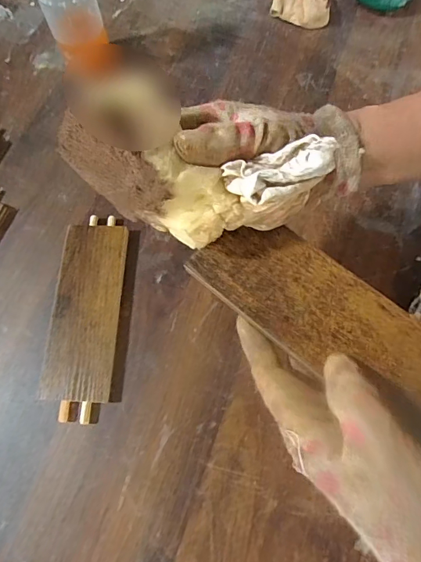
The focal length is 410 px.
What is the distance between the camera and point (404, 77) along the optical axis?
1.671ft

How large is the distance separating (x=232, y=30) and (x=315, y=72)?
0.134 m

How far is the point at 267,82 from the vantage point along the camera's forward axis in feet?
1.680

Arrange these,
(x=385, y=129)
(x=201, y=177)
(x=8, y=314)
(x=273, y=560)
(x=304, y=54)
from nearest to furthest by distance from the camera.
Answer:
(x=201, y=177)
(x=385, y=129)
(x=273, y=560)
(x=8, y=314)
(x=304, y=54)

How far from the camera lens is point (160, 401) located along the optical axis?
40.5 cm

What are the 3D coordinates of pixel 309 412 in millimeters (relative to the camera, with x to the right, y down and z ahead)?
(54, 71, 242)

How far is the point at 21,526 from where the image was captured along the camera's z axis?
37.9 centimetres

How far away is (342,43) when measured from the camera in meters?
0.532

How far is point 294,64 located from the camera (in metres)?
0.519

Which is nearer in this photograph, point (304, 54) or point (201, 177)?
point (201, 177)

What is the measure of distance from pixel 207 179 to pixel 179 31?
1.447ft

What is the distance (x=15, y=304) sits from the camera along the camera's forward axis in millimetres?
430

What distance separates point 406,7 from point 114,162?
1.826 feet

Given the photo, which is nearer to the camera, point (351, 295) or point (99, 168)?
point (99, 168)

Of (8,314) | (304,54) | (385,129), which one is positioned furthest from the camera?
(304,54)

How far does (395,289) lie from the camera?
43.1cm

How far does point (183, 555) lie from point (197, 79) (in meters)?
0.509

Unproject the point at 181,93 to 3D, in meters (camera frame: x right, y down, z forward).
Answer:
(-0.038, -0.244, 0.513)

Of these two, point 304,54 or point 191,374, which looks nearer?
point 191,374

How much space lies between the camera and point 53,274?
43.2cm

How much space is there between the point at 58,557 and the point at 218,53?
57.3 cm

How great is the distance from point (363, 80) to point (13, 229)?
0.466m

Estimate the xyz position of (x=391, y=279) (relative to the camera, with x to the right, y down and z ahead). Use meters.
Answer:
(0.185, -0.004, 0.436)
